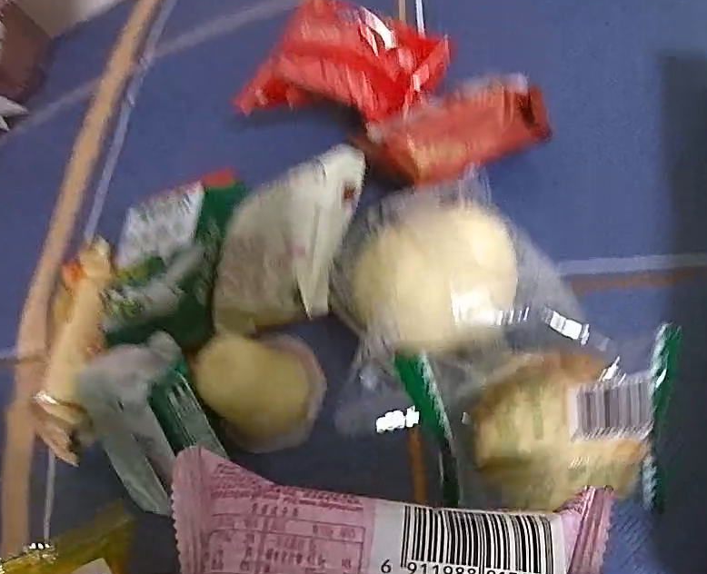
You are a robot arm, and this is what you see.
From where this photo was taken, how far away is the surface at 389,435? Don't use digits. Twenty centimetres.
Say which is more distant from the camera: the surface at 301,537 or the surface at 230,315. The surface at 230,315.
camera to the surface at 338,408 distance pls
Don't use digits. Twenty-one centimetres.
